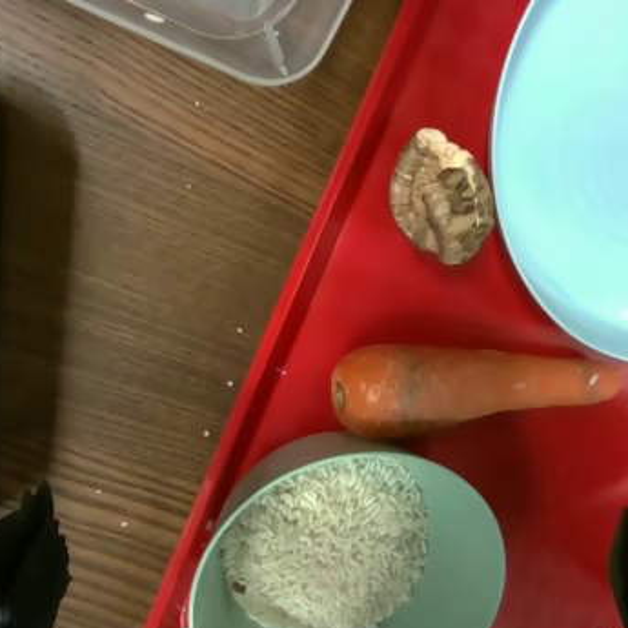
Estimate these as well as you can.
(1) Relative to my gripper, is the tray at pixel (561, 465) on the left or the right?
Solution: right
(2) I want to know how far the tray at pixel (561, 465) is from the camera. Roughly is fine.
Solution: 28 centimetres
